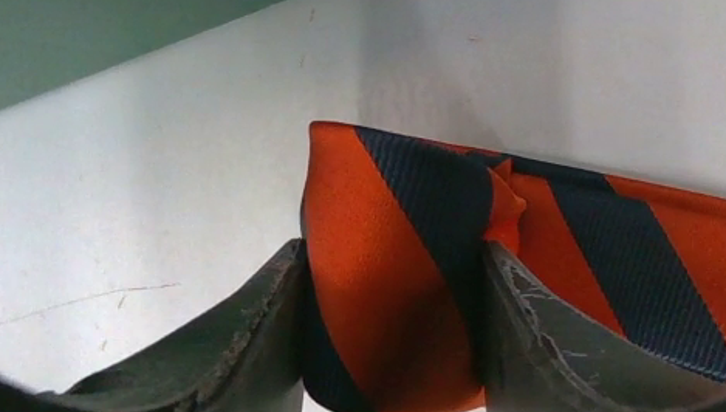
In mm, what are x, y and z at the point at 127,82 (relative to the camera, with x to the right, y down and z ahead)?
(-88, -47, 255)

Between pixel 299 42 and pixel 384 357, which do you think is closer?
pixel 384 357

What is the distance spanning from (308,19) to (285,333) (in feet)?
0.451

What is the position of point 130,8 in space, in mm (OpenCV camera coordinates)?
(-68, -58, 197)

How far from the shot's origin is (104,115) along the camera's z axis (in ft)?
0.858

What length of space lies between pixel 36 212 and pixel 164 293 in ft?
0.261

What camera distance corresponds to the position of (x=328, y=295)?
4.89 inches

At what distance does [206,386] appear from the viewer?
0.074 m

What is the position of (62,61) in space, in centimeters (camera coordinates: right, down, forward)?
(-10.5, -5.1, 23.8)

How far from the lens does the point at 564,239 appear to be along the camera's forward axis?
0.161m

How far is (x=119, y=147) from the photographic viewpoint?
25.7cm

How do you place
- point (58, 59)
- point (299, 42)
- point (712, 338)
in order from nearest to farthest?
1. point (712, 338)
2. point (299, 42)
3. point (58, 59)

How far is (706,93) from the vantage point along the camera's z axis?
5.97 inches

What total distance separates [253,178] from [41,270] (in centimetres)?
11.6

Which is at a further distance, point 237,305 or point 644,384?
point 237,305

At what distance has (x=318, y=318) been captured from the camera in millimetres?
125

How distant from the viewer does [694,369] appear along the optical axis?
144mm

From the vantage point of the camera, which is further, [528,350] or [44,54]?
[44,54]

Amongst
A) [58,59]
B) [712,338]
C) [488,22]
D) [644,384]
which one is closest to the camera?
[644,384]

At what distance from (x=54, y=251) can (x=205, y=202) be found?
8.3 cm

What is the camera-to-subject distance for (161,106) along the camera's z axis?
0.806 feet

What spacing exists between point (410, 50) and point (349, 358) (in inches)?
4.04

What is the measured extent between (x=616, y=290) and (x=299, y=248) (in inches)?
2.94
